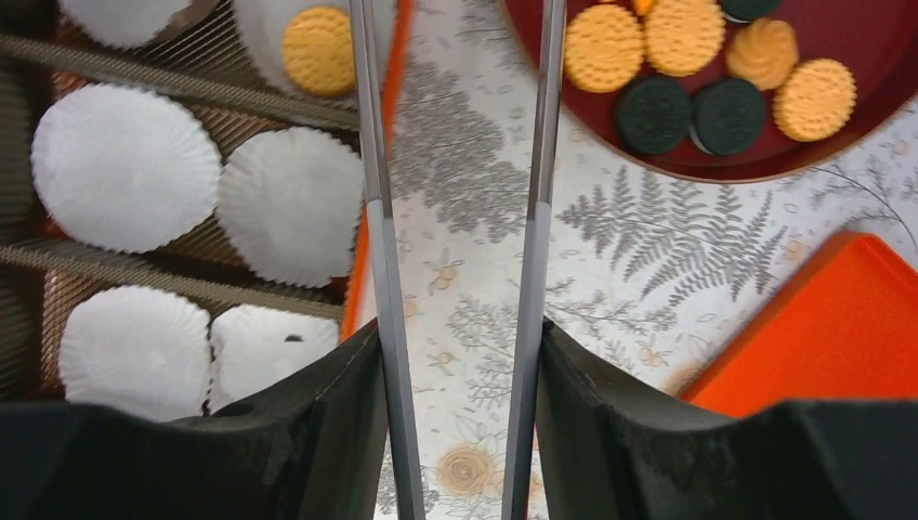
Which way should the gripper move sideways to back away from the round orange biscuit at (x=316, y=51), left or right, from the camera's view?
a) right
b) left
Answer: a) right
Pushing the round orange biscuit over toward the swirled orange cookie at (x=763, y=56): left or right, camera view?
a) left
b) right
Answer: b) right
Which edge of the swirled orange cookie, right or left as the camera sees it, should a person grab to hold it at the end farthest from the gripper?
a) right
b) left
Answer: a) right
